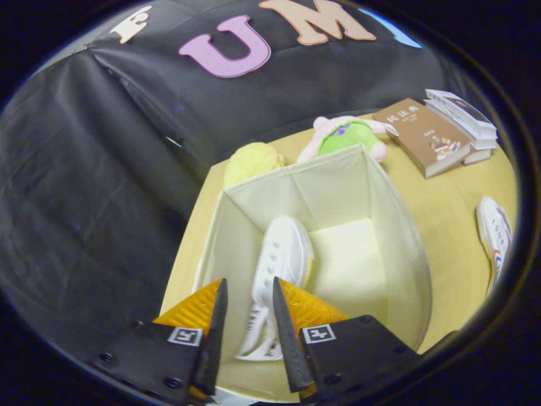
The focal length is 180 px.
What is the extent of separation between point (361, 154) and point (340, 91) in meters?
0.579

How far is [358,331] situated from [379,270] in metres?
0.183

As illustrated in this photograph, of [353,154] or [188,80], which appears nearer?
[353,154]

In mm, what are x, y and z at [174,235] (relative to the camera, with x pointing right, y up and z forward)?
(-384, -148, 661)

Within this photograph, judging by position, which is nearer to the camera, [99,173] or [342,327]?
[342,327]

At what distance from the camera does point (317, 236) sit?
0.284m

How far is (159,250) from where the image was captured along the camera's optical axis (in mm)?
576

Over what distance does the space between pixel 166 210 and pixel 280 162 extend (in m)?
0.524

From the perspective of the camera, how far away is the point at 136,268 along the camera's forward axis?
46.1 centimetres

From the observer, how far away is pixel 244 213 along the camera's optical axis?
0.268 meters

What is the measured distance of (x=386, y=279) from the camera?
183 millimetres

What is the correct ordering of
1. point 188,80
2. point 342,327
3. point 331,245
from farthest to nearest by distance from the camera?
1. point 188,80
2. point 331,245
3. point 342,327

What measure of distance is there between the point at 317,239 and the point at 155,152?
72.1 cm

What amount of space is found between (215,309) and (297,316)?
47 mm

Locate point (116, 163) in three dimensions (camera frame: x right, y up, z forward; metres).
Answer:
(-0.545, 0.172, 0.479)

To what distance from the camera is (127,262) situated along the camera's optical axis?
1.443ft

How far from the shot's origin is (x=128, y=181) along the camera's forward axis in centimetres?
51.9

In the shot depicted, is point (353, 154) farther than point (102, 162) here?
No

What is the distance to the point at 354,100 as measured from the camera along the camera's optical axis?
0.555 m

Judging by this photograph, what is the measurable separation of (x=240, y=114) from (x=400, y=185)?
2.101ft

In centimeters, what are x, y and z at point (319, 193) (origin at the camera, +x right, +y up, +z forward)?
(6.2, 1.5, 22.9)

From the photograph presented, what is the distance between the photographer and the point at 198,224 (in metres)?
0.504

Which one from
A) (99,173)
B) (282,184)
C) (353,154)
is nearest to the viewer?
(353,154)
